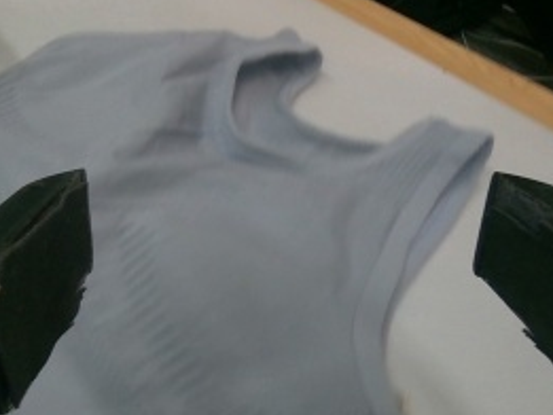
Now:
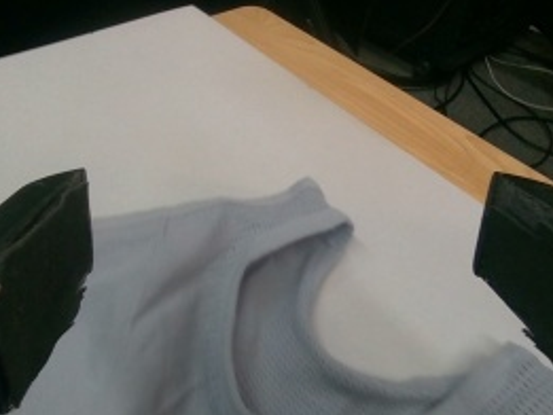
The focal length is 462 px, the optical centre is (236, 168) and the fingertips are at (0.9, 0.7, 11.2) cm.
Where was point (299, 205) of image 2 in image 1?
[279, 40]
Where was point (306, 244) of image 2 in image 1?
[285, 69]
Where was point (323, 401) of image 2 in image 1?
[297, 145]
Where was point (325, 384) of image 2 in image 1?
[298, 136]
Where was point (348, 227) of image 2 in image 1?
[318, 56]
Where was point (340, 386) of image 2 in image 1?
[309, 138]
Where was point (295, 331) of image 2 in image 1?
[278, 111]
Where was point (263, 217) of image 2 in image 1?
[253, 41]
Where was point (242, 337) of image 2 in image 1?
[238, 110]
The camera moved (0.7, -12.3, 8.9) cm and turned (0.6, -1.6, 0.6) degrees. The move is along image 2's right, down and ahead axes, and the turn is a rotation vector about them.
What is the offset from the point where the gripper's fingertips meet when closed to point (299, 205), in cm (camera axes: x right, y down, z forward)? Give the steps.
Same point in image 1: (279, 40)
Lens distortion: small
With the camera's turn undone = (279, 40) rotated by (-0.6, 1.6, -0.6) degrees = (291, 44)
Parallax in y = 44 - 205 = -161 px
Pixels from centre = 44 - 168 = -124 px
Depth = (focal length × move down - pixels from centre × move ahead) / parallax = (462 × (-12.3) - (-124) × 8.9) / (-161) = (-5682.6 - (-1103.6)) / (-161) = -4579 / (-161) = 28.4 cm
Right of the camera = (x - centre x) × depth / focal length = (299 - 236) × 28.4 / 462 = 3.9 cm
Down from the camera = (y - centre y) × depth / focal length = (205 - 168) × 28.4 / 462 = 2.3 cm
Offset = (right, down, depth) - fingertips = (3.9, 2.3, 28.4) - (0.9, 0.7, 11.2) = (3.0, 1.6, 17.2) cm
Would closing now pinch that exact spot? no
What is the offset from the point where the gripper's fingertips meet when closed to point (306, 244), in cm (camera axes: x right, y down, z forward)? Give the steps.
Same point in image 1: (285, 69)
Lens distortion: small
With the camera's turn undone = (285, 69) rotated by (-0.6, 1.6, -0.6) degrees = (297, 73)
Parallax in y = 73 - 244 = -171 px
Pixels from centre = 73 - 168 = -95 px
Depth = (focal length × move down - pixels from centre × move ahead) / parallax = (462 × (-12.3) - (-95) × 8.9) / (-171) = (-5682.6 - (-845.5)) / (-171) = -4837.1 / (-171) = 28.3 cm
Right of the camera = (x - centre x) × depth / focal length = (306 - 236) × 28.3 / 462 = 4.3 cm
Down from the camera = (y - centre y) × depth / focal length = (244 - 168) × 28.3 / 462 = 4.7 cm
Offset = (right, down, depth) - fingertips = (4.3, 4.7, 28.3) - (0.9, 0.7, 11.2) = (3.4, 4.0, 17.1) cm
Would closing now pinch that exact spot? no
